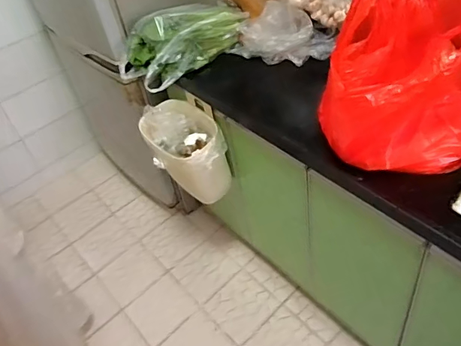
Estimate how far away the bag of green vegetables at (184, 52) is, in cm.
127.0
